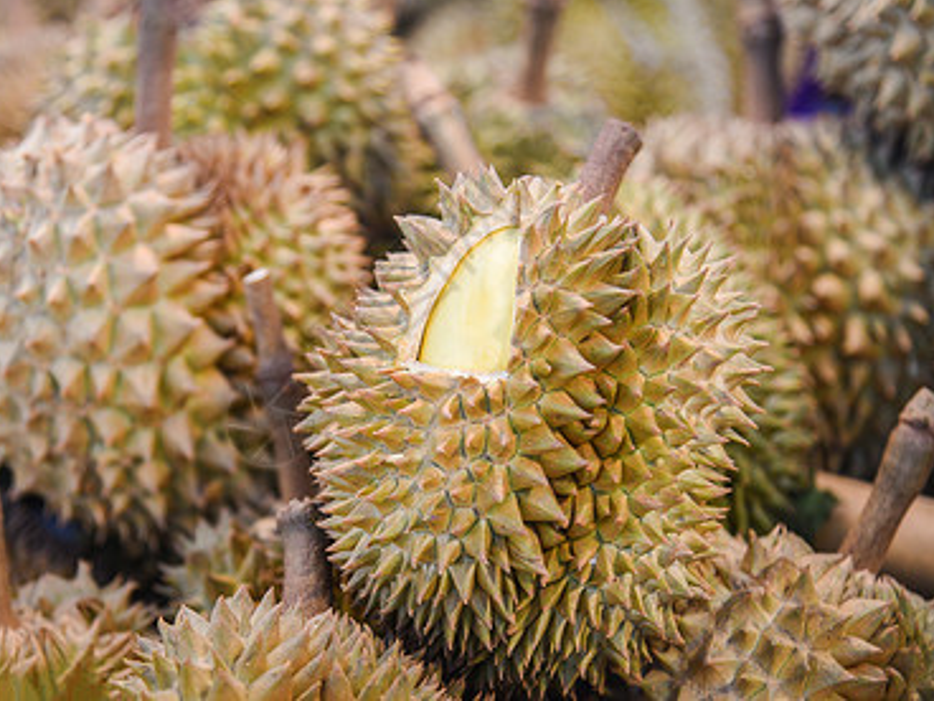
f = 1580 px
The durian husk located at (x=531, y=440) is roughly 20.5 cm across.
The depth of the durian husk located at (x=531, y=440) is 64.5 cm.
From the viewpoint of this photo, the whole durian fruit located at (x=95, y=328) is 79.6 cm away.
